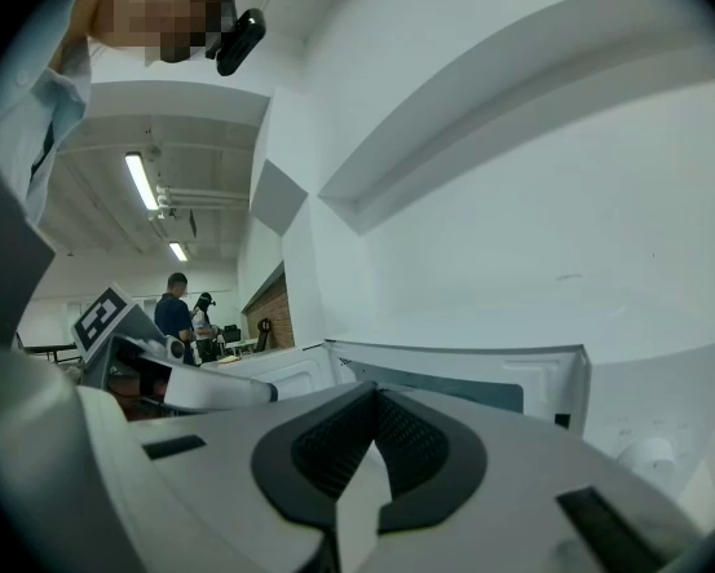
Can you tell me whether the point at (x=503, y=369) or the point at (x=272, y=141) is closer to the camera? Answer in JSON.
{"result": "point at (x=503, y=369)"}
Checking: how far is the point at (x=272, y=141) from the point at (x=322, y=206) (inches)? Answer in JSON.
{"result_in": 12.1}
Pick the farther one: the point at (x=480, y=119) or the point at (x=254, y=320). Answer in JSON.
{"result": "point at (x=254, y=320)"}
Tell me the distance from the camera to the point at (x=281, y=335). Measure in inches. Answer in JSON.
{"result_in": 73.4}
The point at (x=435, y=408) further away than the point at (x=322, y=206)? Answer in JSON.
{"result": false}
